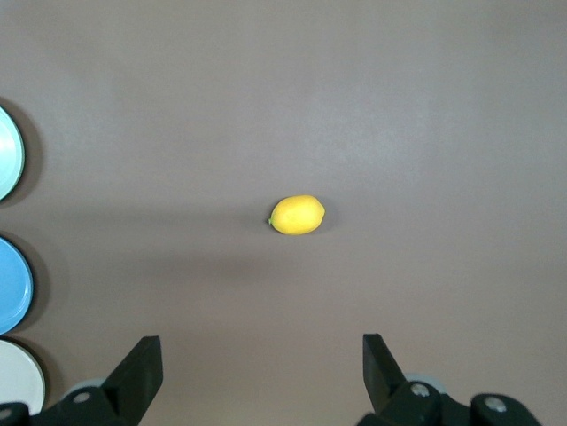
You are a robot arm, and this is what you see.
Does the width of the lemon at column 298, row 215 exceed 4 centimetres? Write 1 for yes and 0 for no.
1

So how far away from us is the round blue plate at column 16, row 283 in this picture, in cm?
59.4 centimetres

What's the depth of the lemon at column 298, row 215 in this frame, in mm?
532 millimetres

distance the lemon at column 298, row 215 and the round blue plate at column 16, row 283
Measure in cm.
50.8 centimetres

